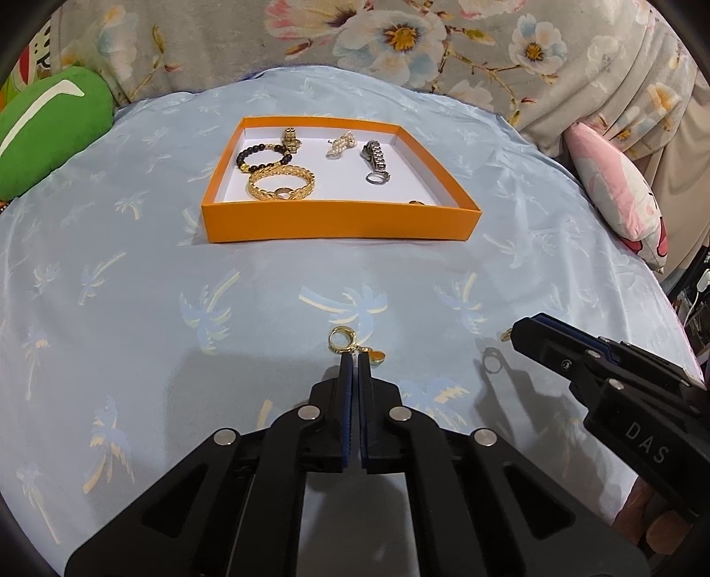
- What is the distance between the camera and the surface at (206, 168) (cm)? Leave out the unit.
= 23.0
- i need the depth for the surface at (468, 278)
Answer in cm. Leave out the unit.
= 19.1
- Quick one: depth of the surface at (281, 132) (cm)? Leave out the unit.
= 29.2
